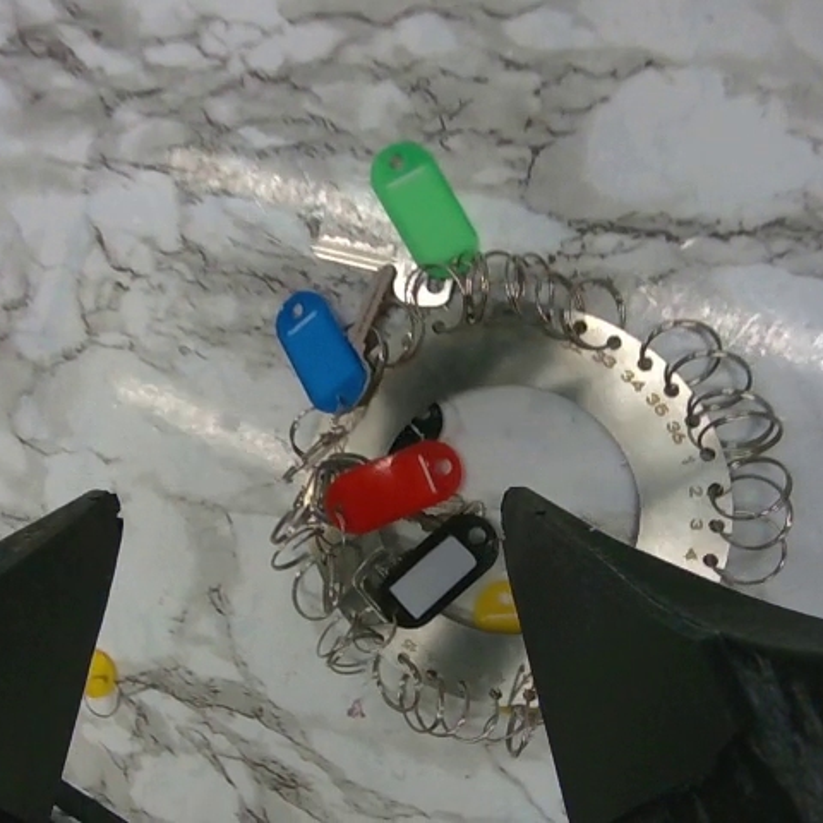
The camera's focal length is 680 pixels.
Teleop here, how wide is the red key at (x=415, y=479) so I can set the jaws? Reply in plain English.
For the red key at (x=415, y=479), the width is 0.021 m.

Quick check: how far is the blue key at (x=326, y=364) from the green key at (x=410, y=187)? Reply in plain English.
The vector from the blue key at (x=326, y=364) to the green key at (x=410, y=187) has a length of 0.065 m.

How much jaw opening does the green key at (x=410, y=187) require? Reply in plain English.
The real width of the green key at (x=410, y=187) is roughly 0.022 m.

